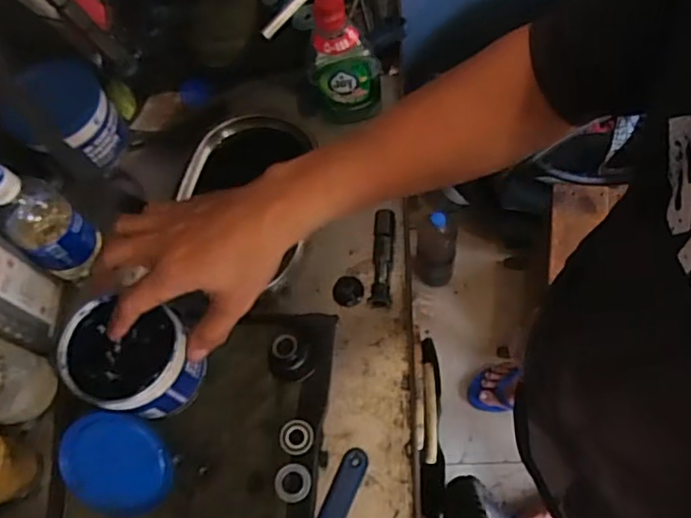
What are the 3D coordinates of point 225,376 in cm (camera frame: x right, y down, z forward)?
(-11.6, 11.5, 60.0)

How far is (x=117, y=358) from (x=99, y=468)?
0.098 metres

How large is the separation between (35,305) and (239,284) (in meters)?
0.275

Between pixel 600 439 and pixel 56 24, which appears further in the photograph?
pixel 56 24

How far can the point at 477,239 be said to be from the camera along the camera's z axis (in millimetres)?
1478

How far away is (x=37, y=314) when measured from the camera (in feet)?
1.998

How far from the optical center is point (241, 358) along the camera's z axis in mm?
603

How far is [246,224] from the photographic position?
0.431 m

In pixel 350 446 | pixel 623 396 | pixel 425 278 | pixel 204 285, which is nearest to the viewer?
pixel 623 396

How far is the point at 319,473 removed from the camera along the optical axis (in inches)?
21.61

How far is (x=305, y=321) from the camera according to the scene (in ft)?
2.006

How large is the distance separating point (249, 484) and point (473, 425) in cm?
93.2

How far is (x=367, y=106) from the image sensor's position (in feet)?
2.255

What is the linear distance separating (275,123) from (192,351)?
0.319 metres

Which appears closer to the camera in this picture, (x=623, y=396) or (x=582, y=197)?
(x=623, y=396)

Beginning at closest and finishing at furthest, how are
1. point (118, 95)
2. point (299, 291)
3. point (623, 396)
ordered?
point (623, 396) < point (299, 291) < point (118, 95)

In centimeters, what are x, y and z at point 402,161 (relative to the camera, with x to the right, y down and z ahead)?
(4.2, -7.0, 43.0)

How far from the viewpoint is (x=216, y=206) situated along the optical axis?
0.447 m

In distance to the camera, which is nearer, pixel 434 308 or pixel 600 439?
pixel 600 439

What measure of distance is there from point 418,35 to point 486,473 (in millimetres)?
940

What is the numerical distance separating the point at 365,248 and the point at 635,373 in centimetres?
35.3

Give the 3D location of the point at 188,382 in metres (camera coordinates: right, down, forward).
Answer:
(-0.145, 0.115, 0.571)

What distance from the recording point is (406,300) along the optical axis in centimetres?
60.8
